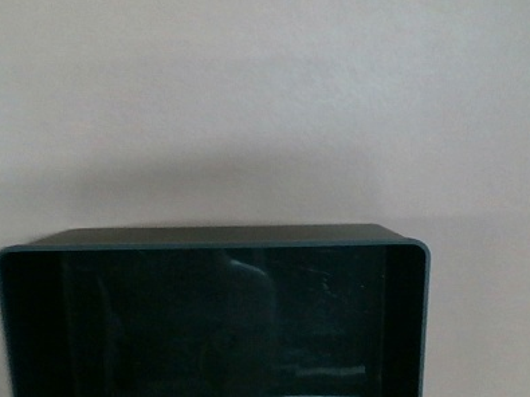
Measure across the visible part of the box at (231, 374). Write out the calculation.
True size ≈ 31.6 cm
Endpoints: (11, 378), (420, 372)
Size in pixels = √((420 − 11)² + (378 − 372)²) = 409 px
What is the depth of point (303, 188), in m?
0.470
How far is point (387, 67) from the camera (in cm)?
44.7
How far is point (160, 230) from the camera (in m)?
0.470
